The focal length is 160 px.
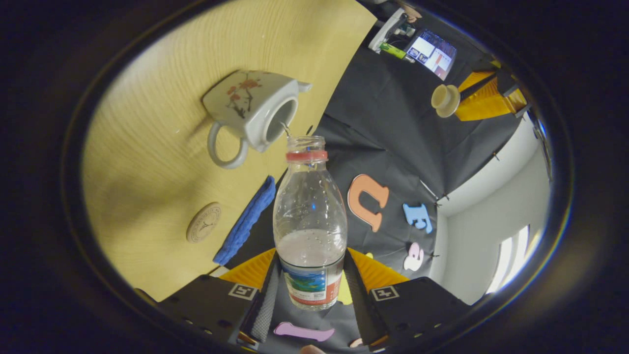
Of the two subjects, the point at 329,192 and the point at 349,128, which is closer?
the point at 329,192

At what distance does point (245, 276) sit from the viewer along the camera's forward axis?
0.083 metres

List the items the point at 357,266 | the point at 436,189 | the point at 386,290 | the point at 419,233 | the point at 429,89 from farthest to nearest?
the point at 436,189 > the point at 419,233 > the point at 429,89 > the point at 357,266 > the point at 386,290

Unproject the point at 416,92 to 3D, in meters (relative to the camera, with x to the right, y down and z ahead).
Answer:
(0.728, -0.725, 0.788)

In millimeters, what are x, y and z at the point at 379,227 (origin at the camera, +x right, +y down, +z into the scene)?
(397, 327, 881)

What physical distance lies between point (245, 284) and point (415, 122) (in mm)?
1312

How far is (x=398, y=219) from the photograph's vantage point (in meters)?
0.999

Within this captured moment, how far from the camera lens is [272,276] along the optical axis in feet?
0.306

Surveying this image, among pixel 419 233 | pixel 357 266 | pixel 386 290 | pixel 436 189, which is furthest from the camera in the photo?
pixel 436 189

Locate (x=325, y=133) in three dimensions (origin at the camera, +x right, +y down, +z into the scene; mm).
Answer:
(73, -381, 1070)

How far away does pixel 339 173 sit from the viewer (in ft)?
3.072

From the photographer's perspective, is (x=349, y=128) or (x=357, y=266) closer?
(x=357, y=266)

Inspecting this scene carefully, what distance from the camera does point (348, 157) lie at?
104.1cm

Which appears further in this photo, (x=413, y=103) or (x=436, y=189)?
(x=436, y=189)

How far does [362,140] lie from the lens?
3.983 feet

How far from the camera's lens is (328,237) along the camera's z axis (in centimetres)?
10.5

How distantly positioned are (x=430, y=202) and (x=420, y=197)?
245 millimetres

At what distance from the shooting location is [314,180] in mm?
107

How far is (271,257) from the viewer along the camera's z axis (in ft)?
0.377

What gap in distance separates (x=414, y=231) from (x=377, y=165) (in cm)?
68.6

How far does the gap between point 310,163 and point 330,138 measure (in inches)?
40.13

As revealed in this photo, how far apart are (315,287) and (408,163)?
1.514 m
